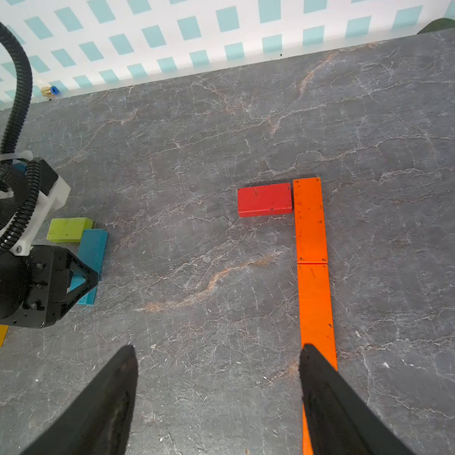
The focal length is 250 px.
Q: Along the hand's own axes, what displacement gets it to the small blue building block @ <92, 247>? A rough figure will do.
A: Left 0.17m, then down 0.09m, then forward 0.22m
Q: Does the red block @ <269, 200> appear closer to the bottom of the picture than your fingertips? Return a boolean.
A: False
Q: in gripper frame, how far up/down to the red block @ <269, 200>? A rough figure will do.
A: Down 0.02m
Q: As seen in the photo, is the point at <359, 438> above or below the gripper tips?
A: Below
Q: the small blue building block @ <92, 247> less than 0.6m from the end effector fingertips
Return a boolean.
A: True
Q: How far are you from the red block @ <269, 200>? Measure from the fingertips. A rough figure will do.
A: 0.21m
